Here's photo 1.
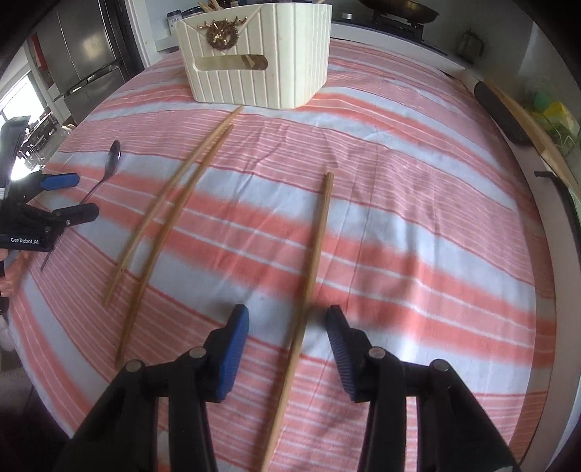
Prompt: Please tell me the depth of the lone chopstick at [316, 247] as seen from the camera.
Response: 5.5 inches.

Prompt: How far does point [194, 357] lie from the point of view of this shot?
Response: 2.8 inches.

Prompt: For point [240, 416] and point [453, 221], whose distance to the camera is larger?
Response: Point [453, 221].

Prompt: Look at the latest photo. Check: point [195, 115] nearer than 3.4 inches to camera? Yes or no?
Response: No.

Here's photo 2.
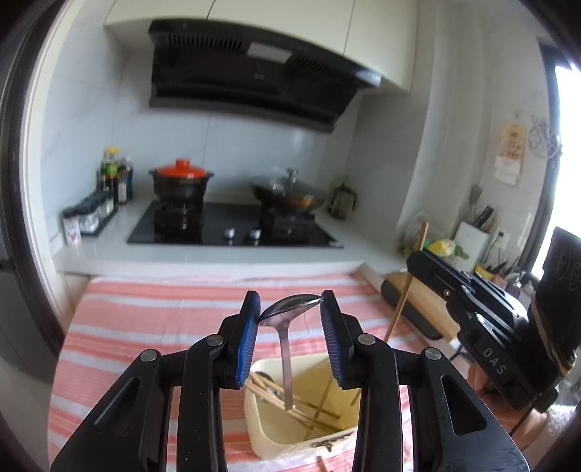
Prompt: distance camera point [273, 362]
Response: 10.5 inches.

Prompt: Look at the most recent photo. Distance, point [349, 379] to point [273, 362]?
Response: 9.1 inches.

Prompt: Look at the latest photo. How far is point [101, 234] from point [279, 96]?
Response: 33.9 inches.

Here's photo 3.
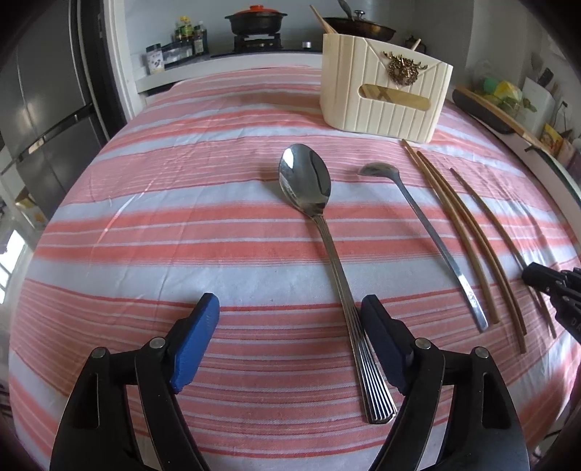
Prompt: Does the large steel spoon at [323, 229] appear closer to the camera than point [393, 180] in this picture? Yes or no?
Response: Yes.

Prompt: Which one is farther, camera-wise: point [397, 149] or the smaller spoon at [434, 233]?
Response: Point [397, 149].

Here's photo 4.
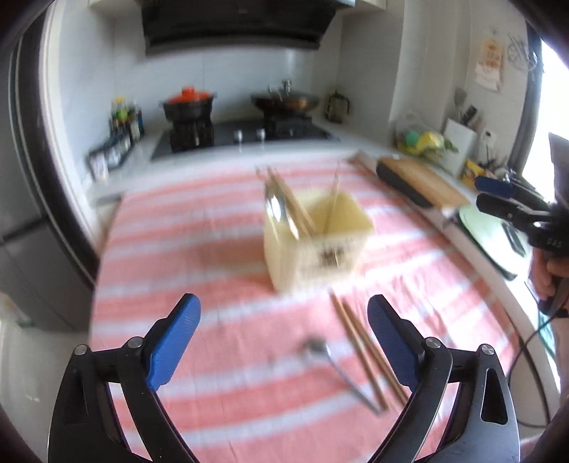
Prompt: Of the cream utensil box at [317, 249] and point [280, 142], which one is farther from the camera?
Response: Point [280, 142].

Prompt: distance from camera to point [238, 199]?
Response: 22.2 inches.

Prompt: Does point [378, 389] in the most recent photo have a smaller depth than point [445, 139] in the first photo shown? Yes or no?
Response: No.

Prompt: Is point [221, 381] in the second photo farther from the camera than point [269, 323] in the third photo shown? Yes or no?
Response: No.

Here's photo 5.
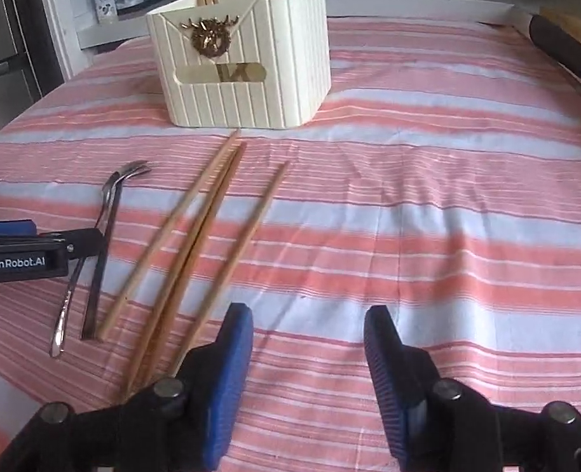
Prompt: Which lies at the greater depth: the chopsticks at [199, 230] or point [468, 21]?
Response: Point [468, 21].

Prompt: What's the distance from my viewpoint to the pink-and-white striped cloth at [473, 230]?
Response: 9.0 inches.

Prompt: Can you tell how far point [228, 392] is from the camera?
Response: 3.2 inches.

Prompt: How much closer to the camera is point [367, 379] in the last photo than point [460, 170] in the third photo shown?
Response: 1.7 inches.

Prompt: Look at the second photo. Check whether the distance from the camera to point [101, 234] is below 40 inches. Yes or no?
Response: Yes.

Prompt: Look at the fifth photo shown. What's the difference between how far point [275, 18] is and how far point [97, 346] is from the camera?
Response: 3.4 inches.

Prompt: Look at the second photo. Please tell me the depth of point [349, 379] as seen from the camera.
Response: 2.7 inches.

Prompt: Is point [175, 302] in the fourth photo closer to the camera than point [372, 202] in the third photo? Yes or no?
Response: No.

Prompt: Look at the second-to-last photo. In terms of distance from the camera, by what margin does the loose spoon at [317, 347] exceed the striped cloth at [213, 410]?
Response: 3.3 inches.

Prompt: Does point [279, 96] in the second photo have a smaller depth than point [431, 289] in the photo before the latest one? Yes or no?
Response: No.

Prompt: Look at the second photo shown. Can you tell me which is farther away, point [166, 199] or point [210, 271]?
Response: Point [166, 199].

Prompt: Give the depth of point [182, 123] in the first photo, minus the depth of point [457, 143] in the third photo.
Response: -2.2 inches.

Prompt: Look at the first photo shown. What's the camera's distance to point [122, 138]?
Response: 8.2 inches.

